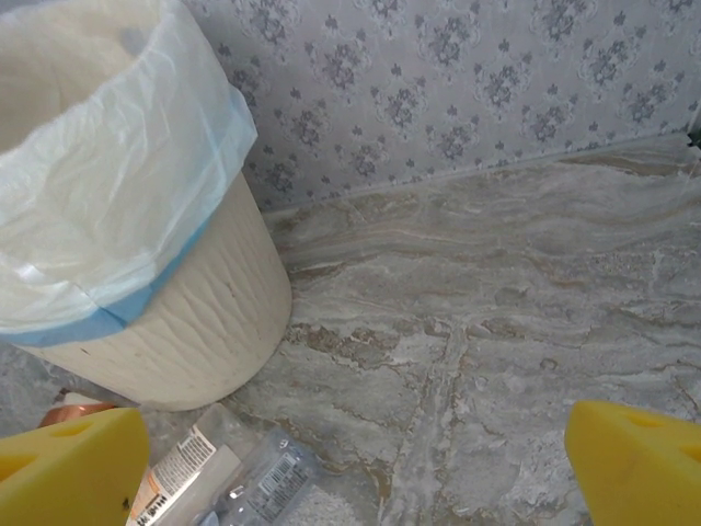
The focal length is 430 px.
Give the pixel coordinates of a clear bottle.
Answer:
(257, 482)

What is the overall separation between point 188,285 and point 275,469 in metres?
0.154

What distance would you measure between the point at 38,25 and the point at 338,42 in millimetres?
266

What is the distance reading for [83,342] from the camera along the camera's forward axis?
293 mm

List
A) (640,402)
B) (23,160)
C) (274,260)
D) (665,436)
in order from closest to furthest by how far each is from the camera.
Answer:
(665,436)
(23,160)
(640,402)
(274,260)

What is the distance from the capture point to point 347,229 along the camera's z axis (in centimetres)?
53.8

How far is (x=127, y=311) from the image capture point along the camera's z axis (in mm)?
276

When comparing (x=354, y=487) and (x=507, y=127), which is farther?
(x=507, y=127)

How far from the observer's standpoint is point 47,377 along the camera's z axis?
19.59 inches

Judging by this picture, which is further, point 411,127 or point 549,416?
point 411,127

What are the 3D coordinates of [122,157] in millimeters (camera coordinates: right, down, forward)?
(-119, -55, 220)

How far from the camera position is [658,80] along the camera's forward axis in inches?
19.20

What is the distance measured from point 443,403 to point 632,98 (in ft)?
1.402

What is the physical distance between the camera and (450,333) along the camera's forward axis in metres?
0.419

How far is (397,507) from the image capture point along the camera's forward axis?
33.7cm

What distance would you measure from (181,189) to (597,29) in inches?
17.79

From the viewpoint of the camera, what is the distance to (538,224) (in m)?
0.478

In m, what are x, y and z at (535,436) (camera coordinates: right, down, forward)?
(0.149, 0.141, 0.346)
